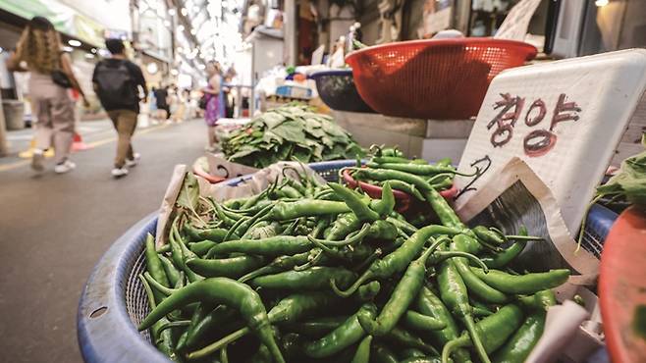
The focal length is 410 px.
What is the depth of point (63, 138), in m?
4.17
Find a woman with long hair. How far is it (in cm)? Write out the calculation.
Location: (48, 91)
Endpoints: (36, 17), (62, 172)
Apparent size = sqrt((62 - 36)^2 + (172 - 17)^2) = 157 px
Physical size: about 151.4 cm
Distance from the camera = focal length * physical size / apparent size = 410 * 151.4 / 157 = 395.4 cm
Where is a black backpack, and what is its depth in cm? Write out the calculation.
Location: (115, 83)
Endpoints: (100, 62), (129, 104)
Apparent size = sqrt((129 - 100)^2 + (104 - 62)^2) = 51 px
Physical size: about 48.1 cm
Distance from the camera = focal length * physical size / apparent size = 410 * 48.1 / 51 = 386.7 cm
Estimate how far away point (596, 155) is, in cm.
103.5
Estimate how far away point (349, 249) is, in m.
0.94
